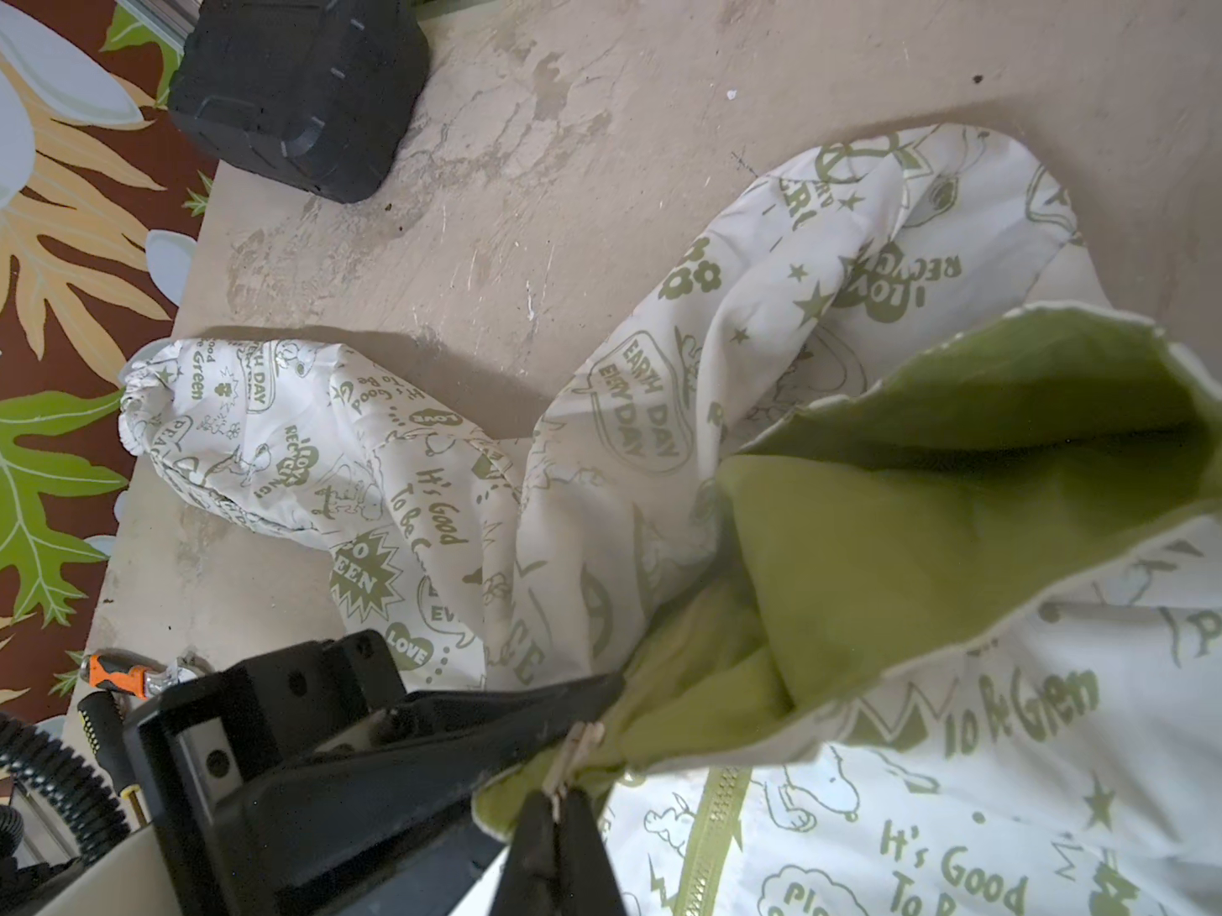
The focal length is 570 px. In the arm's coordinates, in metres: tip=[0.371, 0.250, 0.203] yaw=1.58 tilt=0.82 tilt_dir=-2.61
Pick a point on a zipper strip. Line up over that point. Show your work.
Zipper strip: pixel (714, 830)
Spot straight below the gripper: (554, 824)
Gap right in the picture ≈ -0.018 m, ignoring height (the point only appears right of the landing spot because of the viewpoint)
Gap up in the picture ≈ -0.049 m
Picture right, in the arm's axes = (cos(yaw), sin(yaw)) = (cos(1.58), sin(1.58)) = (-0.009, 1.000)
Picture up, in the arm's axes = (-sin(yaw), cos(yaw)) = (-1.000, -0.009)
Move = gap right × picture right + gap up × picture up = -0.018 × (-0.009, 1.000) + (-0.049) × (-1.000, -0.009) = (0.049, -0.018) m
Goal = tip + move = (0.371, 0.250) + (0.049, -0.018) = (0.420, 0.232) m
Distance to move = √(0.049² + (-0.018)²) = 0.052 m
Lined up before moving (within 0.02 m)? 0.052 ≥ 0.02, so no
